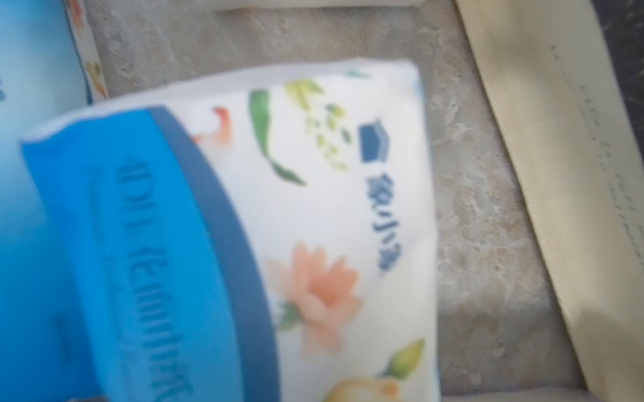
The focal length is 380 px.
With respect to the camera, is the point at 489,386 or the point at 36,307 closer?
the point at 36,307

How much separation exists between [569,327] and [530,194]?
0.06 meters

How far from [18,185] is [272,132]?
0.07 metres

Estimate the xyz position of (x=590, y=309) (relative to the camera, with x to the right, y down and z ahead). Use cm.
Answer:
(11.3, 4.3, 17.6)

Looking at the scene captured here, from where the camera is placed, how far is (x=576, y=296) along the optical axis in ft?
0.59

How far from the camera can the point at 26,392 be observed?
0.08 m

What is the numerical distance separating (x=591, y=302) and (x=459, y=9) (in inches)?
5.05

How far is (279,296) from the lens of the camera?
0.05m

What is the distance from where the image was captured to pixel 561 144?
15.0 centimetres

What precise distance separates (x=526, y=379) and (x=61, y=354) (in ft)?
0.62

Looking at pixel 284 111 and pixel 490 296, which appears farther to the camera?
pixel 490 296

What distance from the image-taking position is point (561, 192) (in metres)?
0.16

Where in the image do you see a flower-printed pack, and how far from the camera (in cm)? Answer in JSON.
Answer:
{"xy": [318, 249], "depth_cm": 5.2}

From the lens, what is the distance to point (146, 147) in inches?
1.82

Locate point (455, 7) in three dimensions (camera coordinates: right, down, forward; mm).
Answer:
(58, -81, 172)

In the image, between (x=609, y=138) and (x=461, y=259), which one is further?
(x=461, y=259)

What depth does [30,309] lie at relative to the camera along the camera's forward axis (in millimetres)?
80

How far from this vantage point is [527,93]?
0.15m
